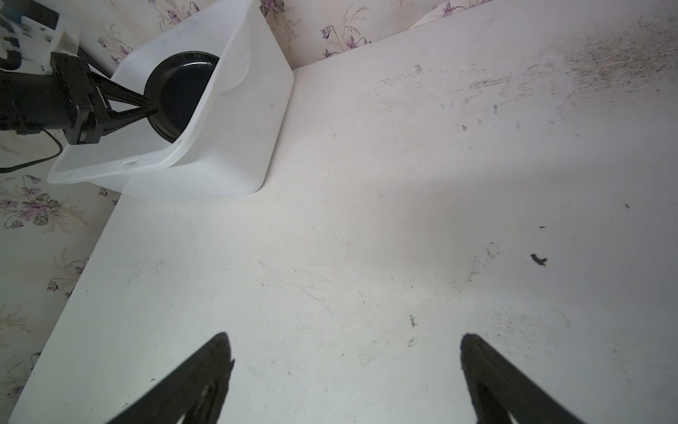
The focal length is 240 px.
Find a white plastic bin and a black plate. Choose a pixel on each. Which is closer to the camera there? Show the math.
White plastic bin: pixel (215, 162), depth ≈ 31.2 cm
Black plate: pixel (177, 81), depth ≈ 38.9 cm
Comparison: 31.2 < 38.9
Closer: white plastic bin
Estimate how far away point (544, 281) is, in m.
0.205
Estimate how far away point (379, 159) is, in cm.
32.6
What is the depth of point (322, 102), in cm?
42.3
